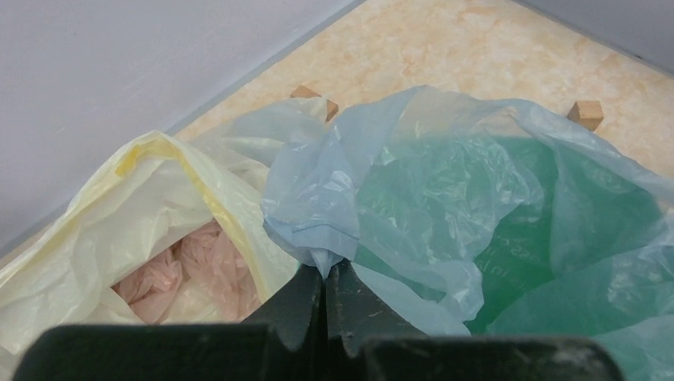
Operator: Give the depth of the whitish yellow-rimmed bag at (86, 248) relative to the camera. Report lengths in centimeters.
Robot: ~35.1 centimeters.
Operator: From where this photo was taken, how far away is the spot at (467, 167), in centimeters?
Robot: ~26.3 centimeters.
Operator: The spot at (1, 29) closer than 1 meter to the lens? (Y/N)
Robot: Y.
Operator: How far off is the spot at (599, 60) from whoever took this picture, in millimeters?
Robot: ~636 millimeters.
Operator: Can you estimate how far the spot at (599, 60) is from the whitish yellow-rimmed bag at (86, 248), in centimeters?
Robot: ~72.1 centimeters.
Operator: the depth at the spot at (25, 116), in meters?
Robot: ~0.516 meters.
